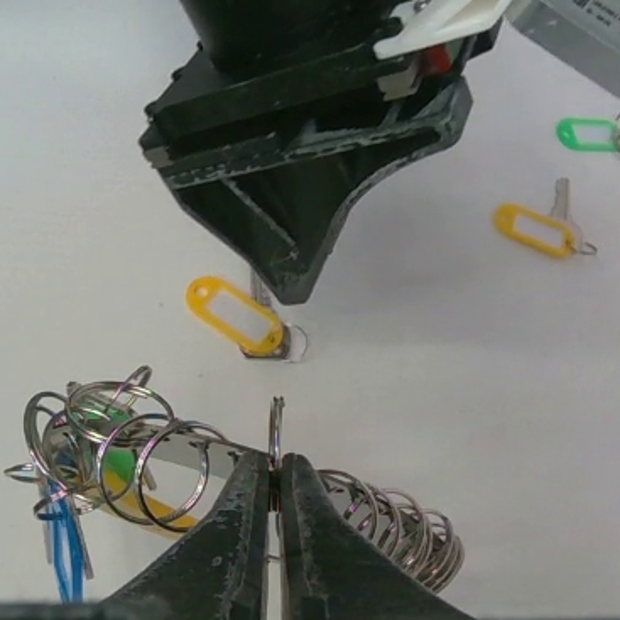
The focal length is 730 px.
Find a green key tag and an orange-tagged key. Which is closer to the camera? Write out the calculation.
Green key tag: pixel (588, 124), depth ≈ 45.6 cm
Orange-tagged key: pixel (225, 308), depth ≈ 33.2 cm
Depths: 33.2 < 45.6
Answer: orange-tagged key
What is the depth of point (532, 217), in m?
0.409
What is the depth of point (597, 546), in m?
0.338
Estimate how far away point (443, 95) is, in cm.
19.2
